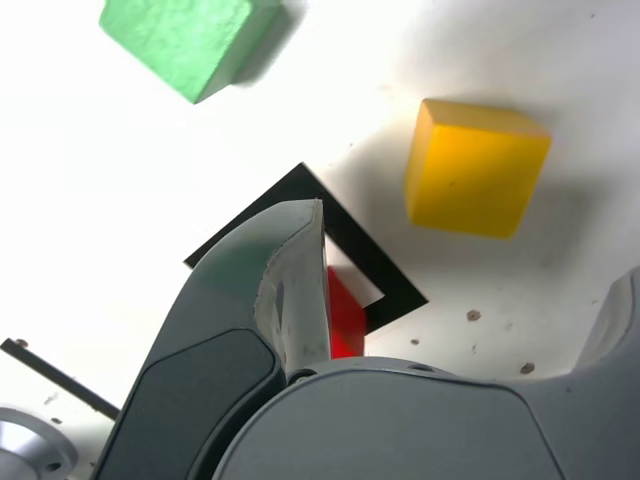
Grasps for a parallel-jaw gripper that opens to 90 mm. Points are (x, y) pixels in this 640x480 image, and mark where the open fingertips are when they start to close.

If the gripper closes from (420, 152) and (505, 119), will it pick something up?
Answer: No

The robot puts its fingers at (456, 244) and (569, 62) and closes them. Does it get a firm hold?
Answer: Yes

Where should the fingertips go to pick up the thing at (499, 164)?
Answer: [[455, 236], [476, 58]]

